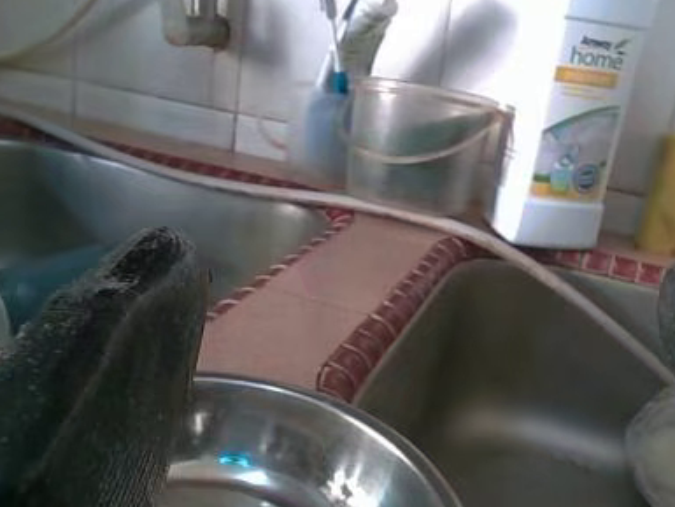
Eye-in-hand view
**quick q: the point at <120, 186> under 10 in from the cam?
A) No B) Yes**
A)

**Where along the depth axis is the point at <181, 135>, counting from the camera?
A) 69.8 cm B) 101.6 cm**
A)

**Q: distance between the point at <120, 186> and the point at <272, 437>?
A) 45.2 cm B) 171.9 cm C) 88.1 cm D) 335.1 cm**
A)

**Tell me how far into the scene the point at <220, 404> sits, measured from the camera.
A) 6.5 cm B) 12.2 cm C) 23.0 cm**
C)

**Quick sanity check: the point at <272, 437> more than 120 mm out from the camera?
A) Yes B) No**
A)

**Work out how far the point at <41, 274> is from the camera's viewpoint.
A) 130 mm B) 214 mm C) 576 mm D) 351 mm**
C)

